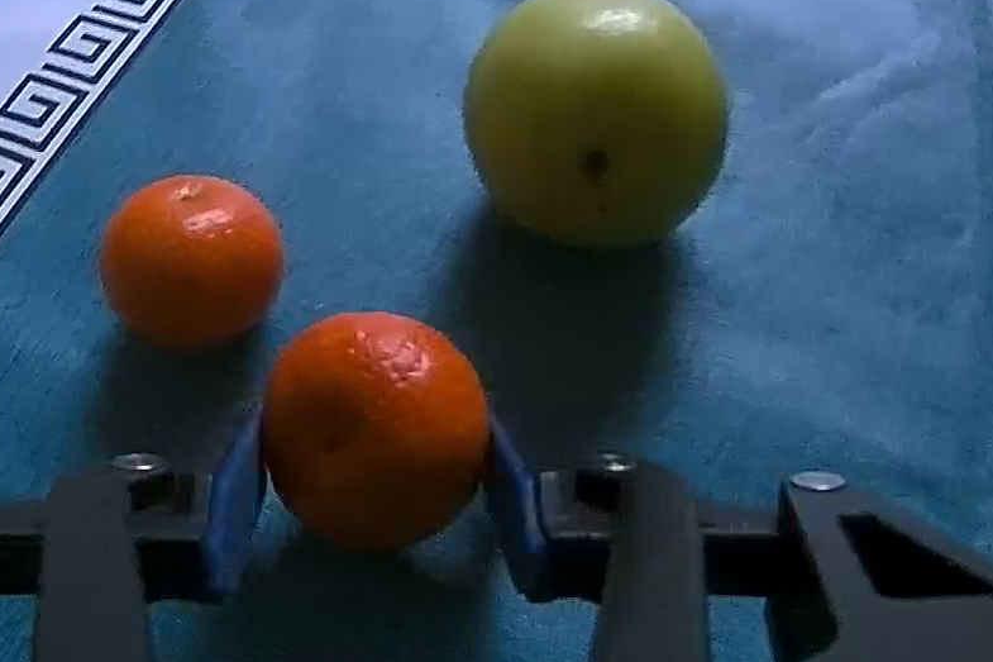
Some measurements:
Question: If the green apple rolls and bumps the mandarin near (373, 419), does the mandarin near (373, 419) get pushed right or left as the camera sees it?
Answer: Left.

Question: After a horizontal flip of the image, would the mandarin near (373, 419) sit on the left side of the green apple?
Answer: No.

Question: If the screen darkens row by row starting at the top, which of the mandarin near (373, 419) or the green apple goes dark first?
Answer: The green apple.

